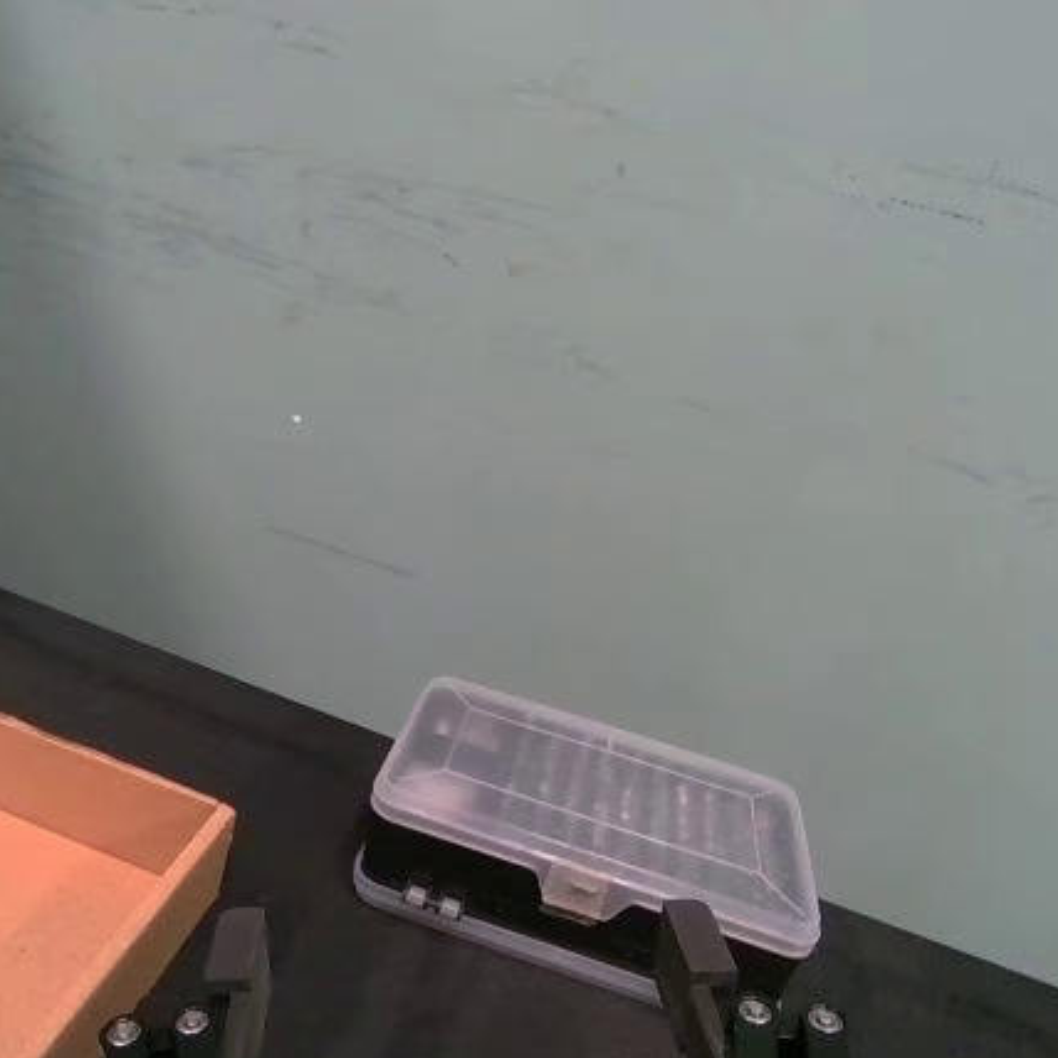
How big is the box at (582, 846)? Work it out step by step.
Physical span ≈ 15.6 cm
Edges: (376, 778), (819, 926)
Span in pixels = √((819 - 376)² + (926 - 778)²) = 467 px
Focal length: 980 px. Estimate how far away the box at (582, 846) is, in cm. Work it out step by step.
Depth = focal length · physical span / span in pixels = 980 · 15.6 / 467 = 32.7 cm
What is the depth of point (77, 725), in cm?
40.8
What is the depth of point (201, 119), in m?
0.640
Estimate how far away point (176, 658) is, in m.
0.463
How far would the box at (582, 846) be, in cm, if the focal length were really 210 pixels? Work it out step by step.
Depth = focal length · physical span / span in pixels = 210 · 15.6 / 467 = 7.0 cm
